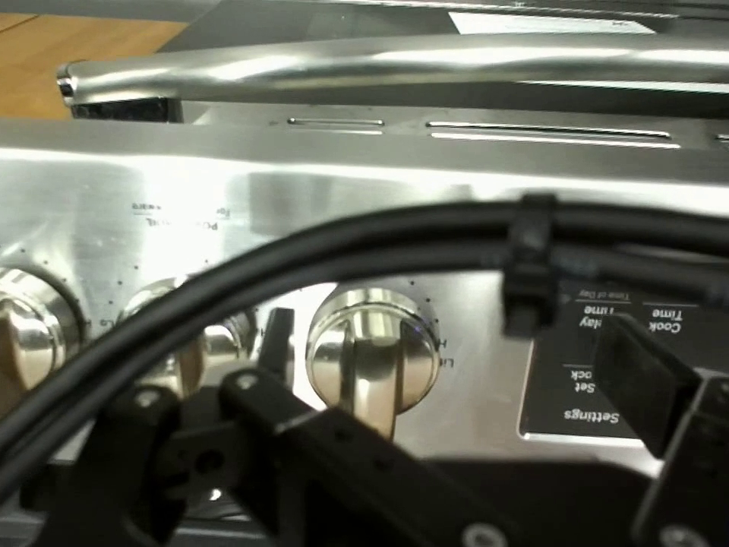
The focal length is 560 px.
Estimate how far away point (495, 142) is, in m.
0.21
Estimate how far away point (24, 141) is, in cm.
20.1
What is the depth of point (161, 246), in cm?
21.0
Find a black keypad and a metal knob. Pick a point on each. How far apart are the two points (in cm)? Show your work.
Black keypad: at (560, 395), depth ~ 22.5 cm
Metal knob: at (373, 357), depth ~ 19.1 cm
Gap across the image ~ 8.0 cm
Depth gap = 22.5 - 19.1 = 3.4 cm
Distance = sqrt(gap across the image**2 + depth gap**2) = sqrt(8.0**2 + 3.4**2) = 8.7 cm
